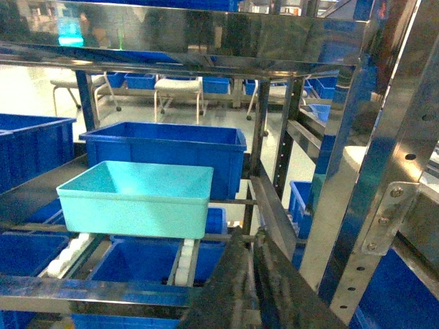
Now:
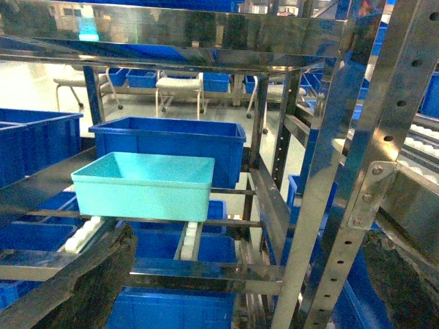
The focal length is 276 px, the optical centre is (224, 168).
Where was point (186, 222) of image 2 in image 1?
[182, 239]
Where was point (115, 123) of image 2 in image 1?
[109, 129]
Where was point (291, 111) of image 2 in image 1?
[293, 116]
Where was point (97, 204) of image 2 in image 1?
[86, 221]
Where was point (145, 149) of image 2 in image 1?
[139, 157]
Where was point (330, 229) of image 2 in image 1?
[340, 253]
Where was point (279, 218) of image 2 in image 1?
[281, 232]
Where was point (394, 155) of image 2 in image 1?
[417, 175]
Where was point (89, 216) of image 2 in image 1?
[77, 233]
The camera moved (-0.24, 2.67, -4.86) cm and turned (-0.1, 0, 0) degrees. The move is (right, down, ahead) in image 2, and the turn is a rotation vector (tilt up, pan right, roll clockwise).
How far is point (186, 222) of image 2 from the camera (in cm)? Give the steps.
Same point in image 1: (182, 239)
Lens distortion: small
Corrected for the turn = (182, 239) rotated by (0.1, 0, 0) degrees = (182, 238)
Shift in y = 238 - 222 = 16 px
Pixels from centre = 238 - 168 = 70 px
Depth = (focal length · move down - pixels from centre · move ahead) / shift = (276 · 2.67 - 70 · (-4.86)) / 16 = (736.92 - (-340.2)) / 16 = 1077.12 / 16 = 67.3 cm
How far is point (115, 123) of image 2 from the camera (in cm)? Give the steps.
Same point in image 1: (109, 129)
Lens distortion: small
Corrected for the turn = (109, 129) rotated by (0.1, 0, 0) degrees = (109, 129)
Shift in x = 109 - 115 = -6 px, too small to triangulate
Estimated depth ≈ 99.0 cm
